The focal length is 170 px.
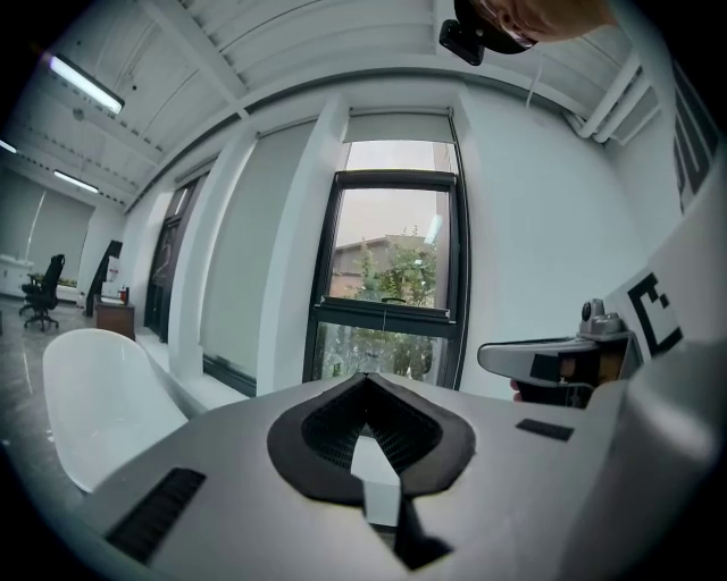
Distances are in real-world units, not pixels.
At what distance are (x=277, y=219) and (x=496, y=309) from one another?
1147mm

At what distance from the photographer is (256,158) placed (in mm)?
1091

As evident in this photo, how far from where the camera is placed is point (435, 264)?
34.43 inches

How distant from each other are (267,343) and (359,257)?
64.1 centimetres

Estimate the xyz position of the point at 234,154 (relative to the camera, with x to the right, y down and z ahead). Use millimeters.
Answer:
(-1107, -1162, 1022)

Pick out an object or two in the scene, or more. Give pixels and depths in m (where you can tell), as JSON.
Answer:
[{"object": "thin cord", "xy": [384, 321]}, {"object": "pale roller housing", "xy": [397, 112]}, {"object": "point", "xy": [366, 378], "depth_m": 0.099}]

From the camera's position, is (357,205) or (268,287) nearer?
(268,287)

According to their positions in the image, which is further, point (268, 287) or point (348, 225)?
point (348, 225)

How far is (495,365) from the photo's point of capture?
0.114 m

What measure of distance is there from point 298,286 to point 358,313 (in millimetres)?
320

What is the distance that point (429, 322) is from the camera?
0.786 metres

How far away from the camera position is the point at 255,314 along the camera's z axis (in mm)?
854

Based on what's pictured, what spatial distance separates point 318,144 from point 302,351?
109.5 centimetres

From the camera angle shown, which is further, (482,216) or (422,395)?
(482,216)

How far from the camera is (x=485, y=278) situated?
23.70 inches

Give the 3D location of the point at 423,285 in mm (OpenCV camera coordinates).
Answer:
(308, -29, 876)

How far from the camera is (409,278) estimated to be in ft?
2.935

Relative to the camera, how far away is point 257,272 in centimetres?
88.7
